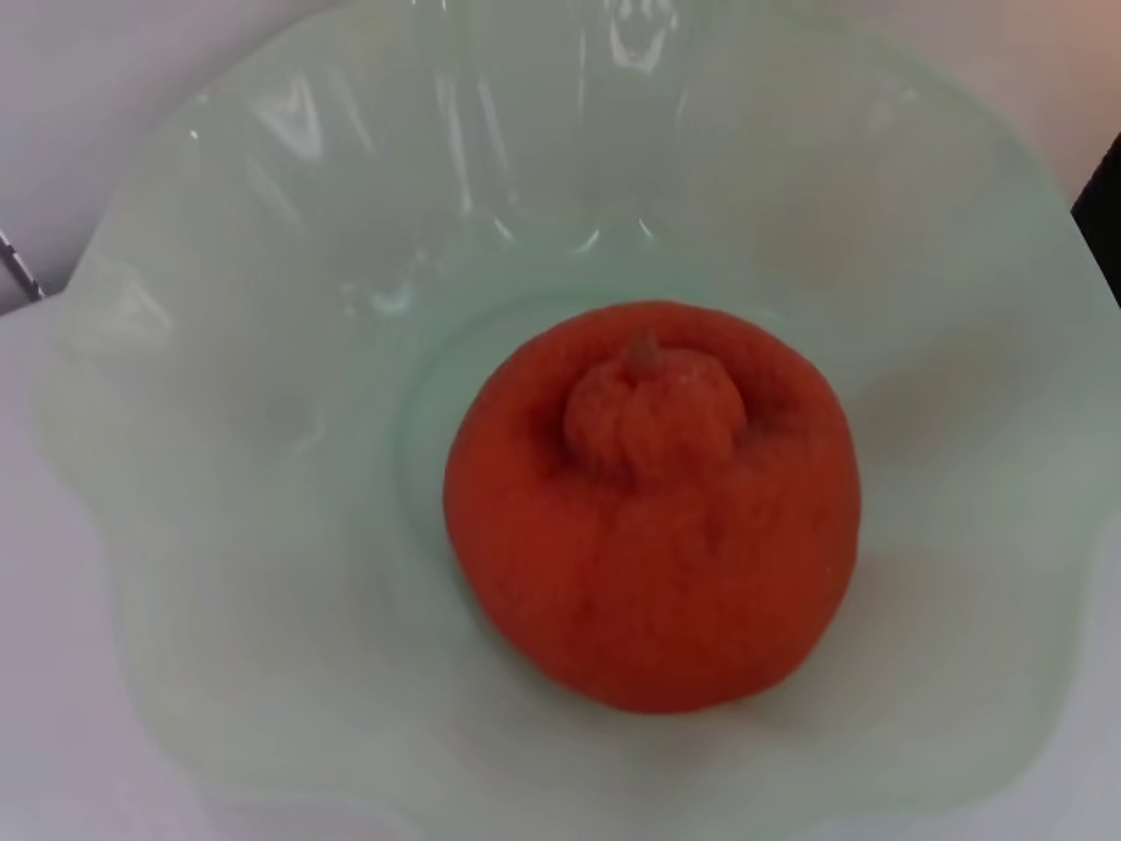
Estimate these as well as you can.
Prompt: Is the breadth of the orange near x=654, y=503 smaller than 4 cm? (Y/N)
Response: N

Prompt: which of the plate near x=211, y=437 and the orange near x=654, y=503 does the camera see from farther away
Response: the plate

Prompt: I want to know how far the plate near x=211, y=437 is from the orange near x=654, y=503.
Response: roughly 10.7 cm

